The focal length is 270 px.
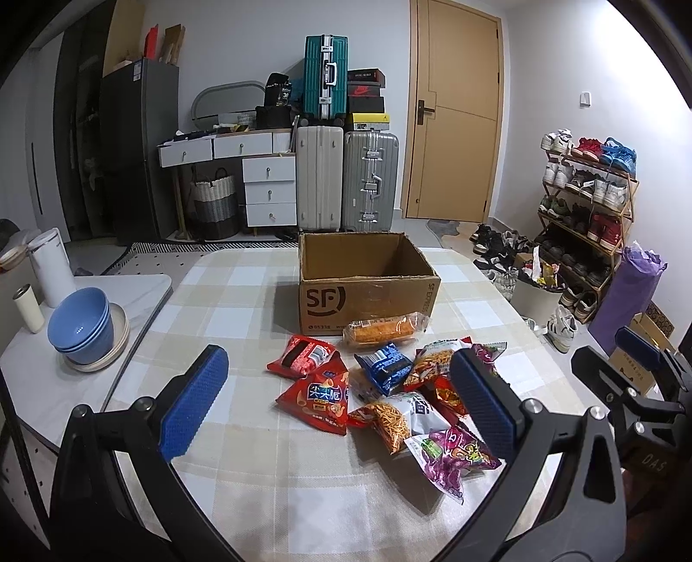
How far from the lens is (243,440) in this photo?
29.6 cm

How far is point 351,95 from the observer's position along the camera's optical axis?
82.59 inches

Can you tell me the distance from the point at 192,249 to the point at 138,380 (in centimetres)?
209.2

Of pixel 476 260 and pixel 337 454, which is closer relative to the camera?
pixel 337 454

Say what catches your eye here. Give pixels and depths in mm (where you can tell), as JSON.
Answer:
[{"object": "shoe rack", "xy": [593, 202]}, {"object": "red bag", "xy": [322, 396], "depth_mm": 326}, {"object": "white jug", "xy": [52, 267]}, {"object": "orange pack", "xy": [383, 331], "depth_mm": 441}, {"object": "purple bag", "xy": [450, 454]}, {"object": "blue pack", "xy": [383, 372], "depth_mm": 358}]

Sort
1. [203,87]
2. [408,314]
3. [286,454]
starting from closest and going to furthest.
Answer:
[286,454] < [408,314] < [203,87]

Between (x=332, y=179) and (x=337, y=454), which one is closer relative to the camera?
(x=337, y=454)

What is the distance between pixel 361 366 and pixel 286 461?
179 mm

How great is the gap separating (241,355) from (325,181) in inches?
83.10

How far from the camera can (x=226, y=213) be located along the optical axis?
234.1cm

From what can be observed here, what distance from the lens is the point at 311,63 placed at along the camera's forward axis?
186.1 centimetres

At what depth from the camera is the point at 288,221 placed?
243.7cm

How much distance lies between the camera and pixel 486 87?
241.8cm

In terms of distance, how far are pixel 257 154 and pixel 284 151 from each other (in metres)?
0.247

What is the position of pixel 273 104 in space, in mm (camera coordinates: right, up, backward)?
(-617, 1623, -2036)

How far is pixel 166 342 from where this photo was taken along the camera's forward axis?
0.437 meters

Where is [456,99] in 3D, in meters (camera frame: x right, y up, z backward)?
(1.478, 2.248, -2.518)

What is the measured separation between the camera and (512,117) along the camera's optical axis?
2.535 metres
